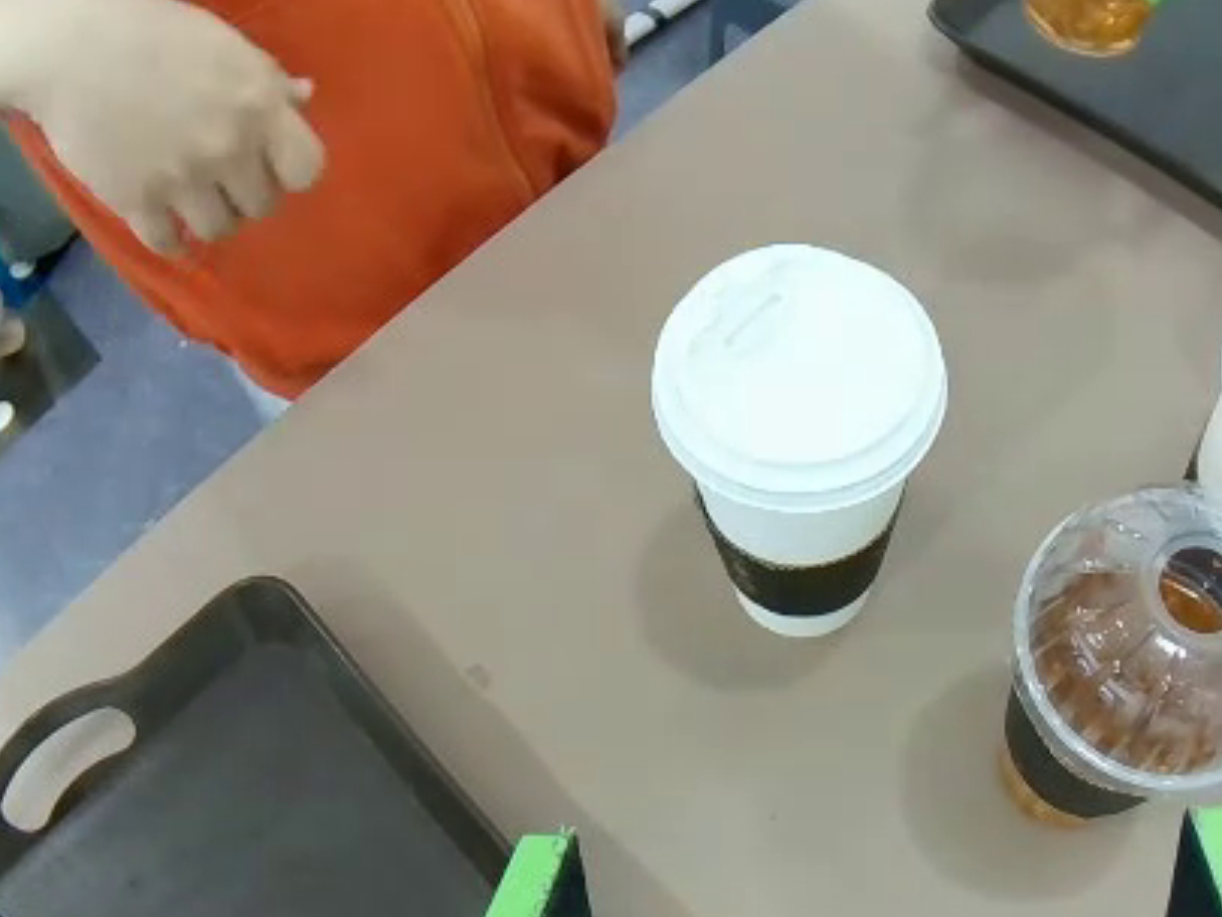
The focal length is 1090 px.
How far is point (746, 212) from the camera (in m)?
0.56
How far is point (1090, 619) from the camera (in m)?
0.27
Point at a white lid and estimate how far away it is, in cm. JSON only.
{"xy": [798, 357], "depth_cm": 32.3}
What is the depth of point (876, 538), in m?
0.38
